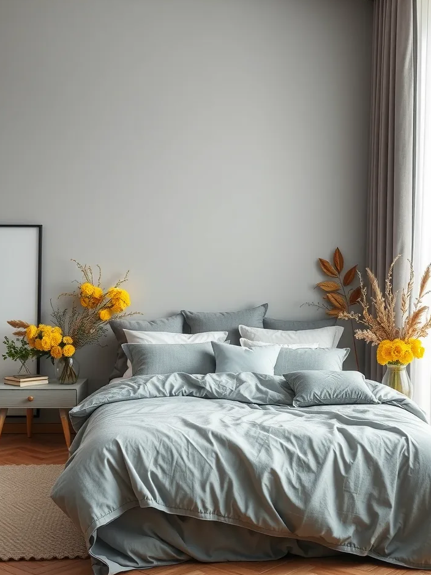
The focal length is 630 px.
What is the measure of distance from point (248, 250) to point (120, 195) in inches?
43.7

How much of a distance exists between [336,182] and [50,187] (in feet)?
7.51

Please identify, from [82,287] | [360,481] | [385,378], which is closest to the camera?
[360,481]

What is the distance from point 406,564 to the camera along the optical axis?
262cm

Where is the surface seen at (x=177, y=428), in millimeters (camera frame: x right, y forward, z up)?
(-168, 2797, -631)

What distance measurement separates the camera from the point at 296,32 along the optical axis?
5024 millimetres

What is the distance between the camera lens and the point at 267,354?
162 inches

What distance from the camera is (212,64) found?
5.02 meters

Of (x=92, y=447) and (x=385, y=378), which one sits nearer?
(x=92, y=447)

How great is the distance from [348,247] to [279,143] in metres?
1.01

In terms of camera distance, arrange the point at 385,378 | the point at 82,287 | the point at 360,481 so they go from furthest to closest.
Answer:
the point at 82,287
the point at 385,378
the point at 360,481

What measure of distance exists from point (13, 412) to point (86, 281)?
1.18 metres

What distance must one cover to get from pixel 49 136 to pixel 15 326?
1.53m

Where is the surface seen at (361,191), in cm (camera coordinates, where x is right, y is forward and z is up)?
(118, 505, 77)

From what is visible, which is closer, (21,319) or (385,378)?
(385,378)

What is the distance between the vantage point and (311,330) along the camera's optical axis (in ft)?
15.4

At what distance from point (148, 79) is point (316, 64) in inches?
53.4

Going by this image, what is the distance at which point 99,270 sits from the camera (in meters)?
4.99

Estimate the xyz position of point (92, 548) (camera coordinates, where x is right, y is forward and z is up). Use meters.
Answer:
(-0.50, 2.57, -1.07)

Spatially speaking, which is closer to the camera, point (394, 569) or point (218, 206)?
point (394, 569)

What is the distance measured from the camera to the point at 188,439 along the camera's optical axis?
8.93 ft

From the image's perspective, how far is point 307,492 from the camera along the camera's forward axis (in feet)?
8.51

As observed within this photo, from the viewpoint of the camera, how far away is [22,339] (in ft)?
15.8
